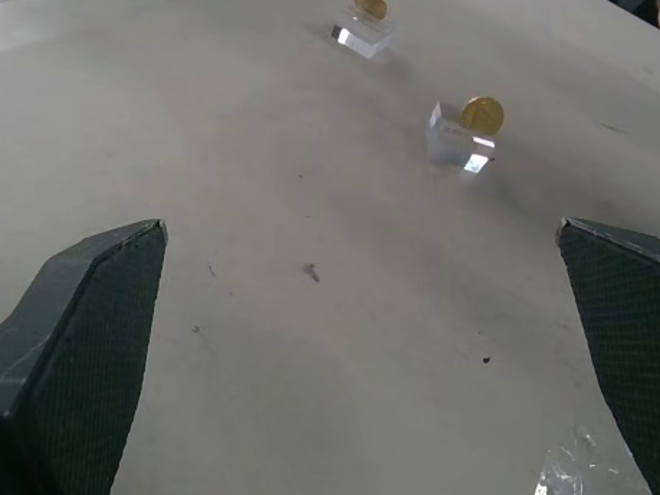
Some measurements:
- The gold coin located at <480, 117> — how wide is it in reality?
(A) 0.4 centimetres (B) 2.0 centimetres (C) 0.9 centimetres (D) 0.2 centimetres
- (B) 2.0 centimetres
